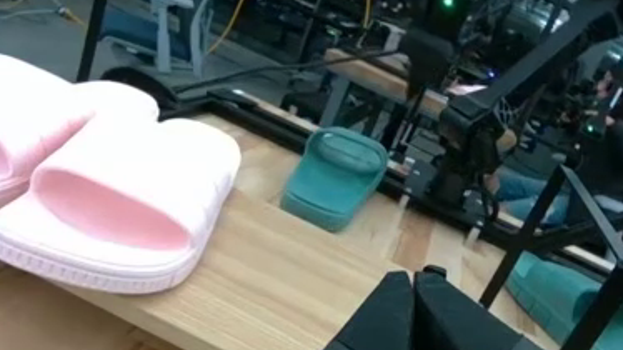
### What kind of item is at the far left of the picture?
Pale pink slide sandals

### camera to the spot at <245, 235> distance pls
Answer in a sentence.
In camera coordinates, the spot at <245, 235> has a depth of 41.1 cm.

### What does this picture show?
A workspace with slide sandals on wooden surfaces, black robotic equipment and a cluttered room in the background.

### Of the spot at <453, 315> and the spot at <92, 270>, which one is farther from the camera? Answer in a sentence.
Of the spot at <92, 270> and the spot at <453, 315>, the more remote from the camera is the spot at <92, 270>.

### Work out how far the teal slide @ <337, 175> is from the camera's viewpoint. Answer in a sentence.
Along the camera's viewing axis, the teal slide @ <337, 175> is 61.7 cm out.

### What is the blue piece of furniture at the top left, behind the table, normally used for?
Sitting on

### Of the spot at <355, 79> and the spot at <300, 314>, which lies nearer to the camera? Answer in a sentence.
In the depth comparison of the spot at <355, 79> and the spot at <300, 314>, the closer one is the spot at <300, 314>.

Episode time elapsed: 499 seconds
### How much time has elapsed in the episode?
The episode has been running for 499 seconds.

